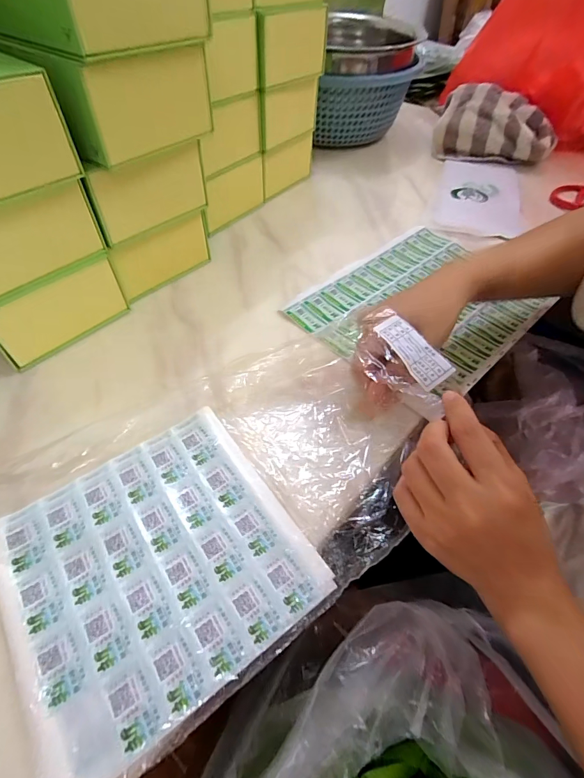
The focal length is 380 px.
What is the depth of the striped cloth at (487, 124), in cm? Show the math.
Endpoints: (433, 132), (556, 140)
Actual size ≈ 22.0 cm
Size in pixels = √((556 - 433)² + (140 - 132)²) = 123 px
Distance from the camera = focal length × actual size / size in pixels = 380 × 22.0 / 123 = 68.0 cm
